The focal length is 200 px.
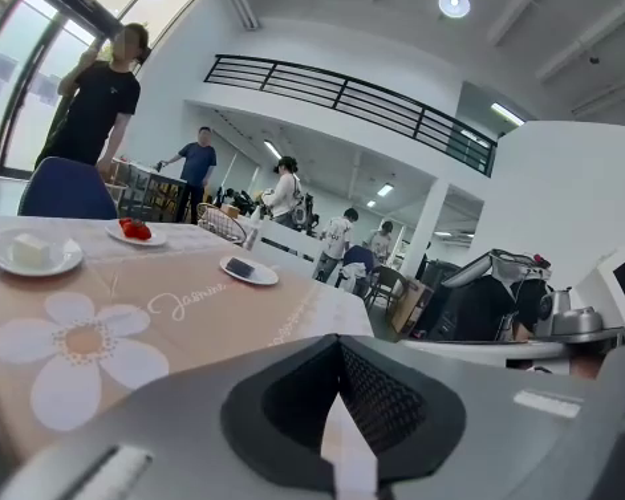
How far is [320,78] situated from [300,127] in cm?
111.4

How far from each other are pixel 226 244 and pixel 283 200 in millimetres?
1457

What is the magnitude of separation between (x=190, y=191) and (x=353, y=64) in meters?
3.738

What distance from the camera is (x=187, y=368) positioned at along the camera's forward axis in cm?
17.8

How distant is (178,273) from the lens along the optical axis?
0.351 meters

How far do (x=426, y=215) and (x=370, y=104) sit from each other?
217.7 cm

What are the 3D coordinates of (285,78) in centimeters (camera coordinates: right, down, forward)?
(-58.8, -319.6, 306.4)

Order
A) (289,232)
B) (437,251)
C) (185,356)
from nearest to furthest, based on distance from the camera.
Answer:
(185,356)
(289,232)
(437,251)

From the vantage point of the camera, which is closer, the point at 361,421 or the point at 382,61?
the point at 361,421

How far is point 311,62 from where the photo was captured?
296.2 cm

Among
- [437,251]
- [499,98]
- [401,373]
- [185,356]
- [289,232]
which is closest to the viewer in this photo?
[401,373]

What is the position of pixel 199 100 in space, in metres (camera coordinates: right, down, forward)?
(-2.365, -2.956, 3.234)

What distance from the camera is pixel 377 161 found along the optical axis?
3.479 meters

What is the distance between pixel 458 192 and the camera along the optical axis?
9.422ft

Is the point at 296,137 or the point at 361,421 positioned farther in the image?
the point at 296,137

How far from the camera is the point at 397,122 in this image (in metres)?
2.849

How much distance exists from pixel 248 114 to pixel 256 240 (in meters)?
3.365

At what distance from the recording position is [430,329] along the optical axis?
6.708ft

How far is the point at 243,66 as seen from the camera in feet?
10.308

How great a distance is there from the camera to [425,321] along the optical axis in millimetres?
2105

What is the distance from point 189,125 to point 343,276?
4.448 m

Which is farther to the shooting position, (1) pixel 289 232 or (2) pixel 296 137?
(2) pixel 296 137

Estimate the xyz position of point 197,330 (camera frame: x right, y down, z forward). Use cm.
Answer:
(-15.0, 10.4, 23.8)
